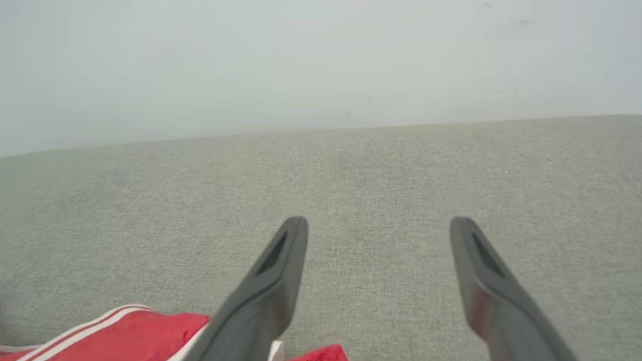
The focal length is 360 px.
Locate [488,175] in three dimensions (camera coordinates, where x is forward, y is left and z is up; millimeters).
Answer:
(315, -154, 6)

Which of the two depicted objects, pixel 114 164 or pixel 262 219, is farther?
pixel 114 164

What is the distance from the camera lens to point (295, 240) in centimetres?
9.7

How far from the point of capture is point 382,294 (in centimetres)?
23.5

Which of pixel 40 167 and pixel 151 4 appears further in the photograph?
pixel 151 4

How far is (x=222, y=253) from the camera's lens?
0.982 feet

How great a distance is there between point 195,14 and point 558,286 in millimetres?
596

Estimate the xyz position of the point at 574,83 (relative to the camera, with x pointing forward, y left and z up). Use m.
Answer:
(0.504, -0.382, 0.149)

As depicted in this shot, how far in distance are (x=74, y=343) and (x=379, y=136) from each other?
330 millimetres

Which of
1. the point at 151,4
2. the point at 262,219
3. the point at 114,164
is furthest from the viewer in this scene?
the point at 151,4

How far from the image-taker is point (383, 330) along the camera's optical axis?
21.5 cm

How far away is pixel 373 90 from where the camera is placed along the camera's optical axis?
1.925 ft

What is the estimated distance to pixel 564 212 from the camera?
10.27 inches

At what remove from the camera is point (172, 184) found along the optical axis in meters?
0.41

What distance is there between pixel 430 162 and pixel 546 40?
1.014 ft

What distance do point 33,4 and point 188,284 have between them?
0.61 meters

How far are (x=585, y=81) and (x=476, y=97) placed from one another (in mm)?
162

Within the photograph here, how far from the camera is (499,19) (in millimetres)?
486

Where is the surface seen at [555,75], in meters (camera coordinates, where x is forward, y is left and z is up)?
(0.506, -0.351, 0.160)

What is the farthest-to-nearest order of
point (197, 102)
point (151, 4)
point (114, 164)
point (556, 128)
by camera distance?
point (197, 102) → point (151, 4) → point (114, 164) → point (556, 128)

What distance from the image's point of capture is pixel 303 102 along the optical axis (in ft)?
2.06

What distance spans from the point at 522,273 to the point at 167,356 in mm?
222

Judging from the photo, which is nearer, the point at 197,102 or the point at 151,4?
the point at 151,4
